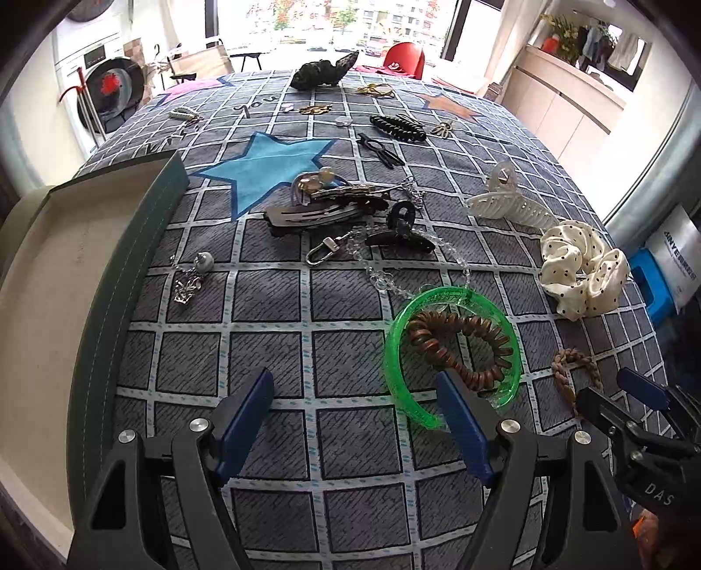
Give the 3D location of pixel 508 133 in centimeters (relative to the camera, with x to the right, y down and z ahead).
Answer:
(26.0, -28.0, 33.6)

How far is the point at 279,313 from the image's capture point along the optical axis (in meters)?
0.138

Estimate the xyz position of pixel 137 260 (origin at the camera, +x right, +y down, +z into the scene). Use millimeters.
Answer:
(-131, -24, 125)

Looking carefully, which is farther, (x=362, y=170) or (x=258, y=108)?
(x=258, y=108)

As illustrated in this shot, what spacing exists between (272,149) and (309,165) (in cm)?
4.7

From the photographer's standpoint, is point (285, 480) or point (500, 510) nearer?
point (500, 510)

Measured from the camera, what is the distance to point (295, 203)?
0.178 m

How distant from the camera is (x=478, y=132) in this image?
0.298m

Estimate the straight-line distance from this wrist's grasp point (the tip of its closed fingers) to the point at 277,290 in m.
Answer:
0.059

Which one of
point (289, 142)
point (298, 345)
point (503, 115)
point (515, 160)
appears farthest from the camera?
point (503, 115)

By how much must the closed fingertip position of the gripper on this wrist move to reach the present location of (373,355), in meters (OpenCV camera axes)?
(0.010, -0.007, 0.003)

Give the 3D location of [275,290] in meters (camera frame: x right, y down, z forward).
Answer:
(-0.043, -0.006, 0.144)

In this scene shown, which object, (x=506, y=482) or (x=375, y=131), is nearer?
(x=506, y=482)

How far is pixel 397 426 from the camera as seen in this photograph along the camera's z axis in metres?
0.117

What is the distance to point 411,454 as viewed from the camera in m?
0.110

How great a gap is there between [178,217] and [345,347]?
15.3cm

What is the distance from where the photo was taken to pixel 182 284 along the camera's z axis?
0.137m

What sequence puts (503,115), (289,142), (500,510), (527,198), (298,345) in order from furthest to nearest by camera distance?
(503,115)
(289,142)
(527,198)
(298,345)
(500,510)

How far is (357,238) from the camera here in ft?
0.542

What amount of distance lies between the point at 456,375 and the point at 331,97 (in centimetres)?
37.2

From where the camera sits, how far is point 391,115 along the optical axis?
0.921ft

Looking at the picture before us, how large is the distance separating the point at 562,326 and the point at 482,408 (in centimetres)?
13.8

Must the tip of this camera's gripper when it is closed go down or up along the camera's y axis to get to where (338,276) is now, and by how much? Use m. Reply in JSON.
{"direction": "up", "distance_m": 0.048}

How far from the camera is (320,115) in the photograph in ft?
0.839

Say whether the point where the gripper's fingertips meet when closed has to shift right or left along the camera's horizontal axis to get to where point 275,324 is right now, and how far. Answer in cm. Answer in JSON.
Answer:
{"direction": "left", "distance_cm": 4.0}

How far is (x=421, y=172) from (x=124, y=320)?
0.251 meters

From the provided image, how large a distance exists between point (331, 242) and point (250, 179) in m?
0.096
